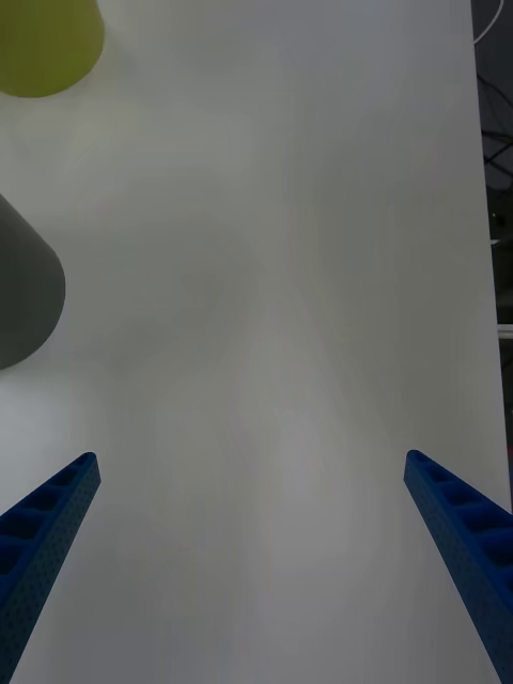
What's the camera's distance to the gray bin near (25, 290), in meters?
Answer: 0.349
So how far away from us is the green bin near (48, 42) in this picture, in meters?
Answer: 0.415
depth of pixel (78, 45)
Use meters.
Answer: 0.444
